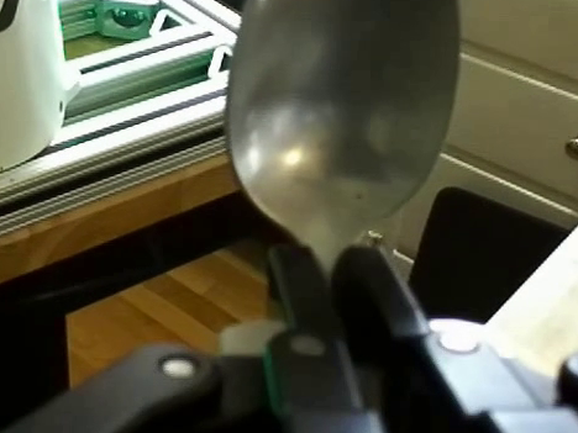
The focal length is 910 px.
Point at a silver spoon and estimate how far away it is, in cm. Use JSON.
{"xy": [347, 43], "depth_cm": 16.7}
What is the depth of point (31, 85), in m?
0.539
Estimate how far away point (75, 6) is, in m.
0.743
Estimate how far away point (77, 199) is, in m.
0.573
